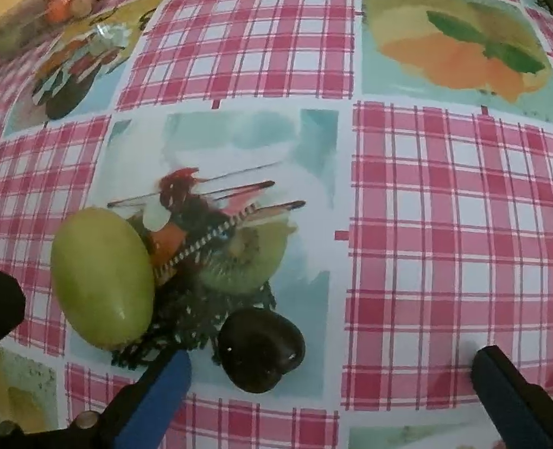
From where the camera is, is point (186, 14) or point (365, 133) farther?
point (186, 14)

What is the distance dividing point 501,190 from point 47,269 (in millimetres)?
208

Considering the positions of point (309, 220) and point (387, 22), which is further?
point (387, 22)

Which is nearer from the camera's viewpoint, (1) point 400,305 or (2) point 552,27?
(1) point 400,305

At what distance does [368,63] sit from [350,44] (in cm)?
1.6

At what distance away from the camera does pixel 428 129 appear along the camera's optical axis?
0.12 meters

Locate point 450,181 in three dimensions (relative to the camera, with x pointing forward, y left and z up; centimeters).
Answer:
(11.5, -6.6, 1.8)

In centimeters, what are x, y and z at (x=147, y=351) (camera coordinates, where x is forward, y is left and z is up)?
(11.5, 5.1, -4.7)

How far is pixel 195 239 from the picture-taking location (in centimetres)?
12.6

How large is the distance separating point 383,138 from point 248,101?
0.199 feet

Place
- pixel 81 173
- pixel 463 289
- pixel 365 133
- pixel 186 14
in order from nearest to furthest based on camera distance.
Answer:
1. pixel 463 289
2. pixel 365 133
3. pixel 81 173
4. pixel 186 14

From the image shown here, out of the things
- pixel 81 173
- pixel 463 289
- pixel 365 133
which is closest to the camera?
pixel 463 289

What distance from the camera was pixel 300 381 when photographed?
0.10 meters

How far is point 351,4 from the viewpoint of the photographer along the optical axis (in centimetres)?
15.3

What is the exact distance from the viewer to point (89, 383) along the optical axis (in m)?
0.12

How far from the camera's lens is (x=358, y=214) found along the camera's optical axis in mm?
117

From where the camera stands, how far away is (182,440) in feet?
0.34

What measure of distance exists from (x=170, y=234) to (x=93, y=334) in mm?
50

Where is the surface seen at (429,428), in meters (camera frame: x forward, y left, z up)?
(0.090, -0.051, -0.070)

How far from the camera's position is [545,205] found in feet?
0.35

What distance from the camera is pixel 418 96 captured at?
0.13 meters

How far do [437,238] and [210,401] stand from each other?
0.332 ft

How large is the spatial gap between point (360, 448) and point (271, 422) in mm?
32
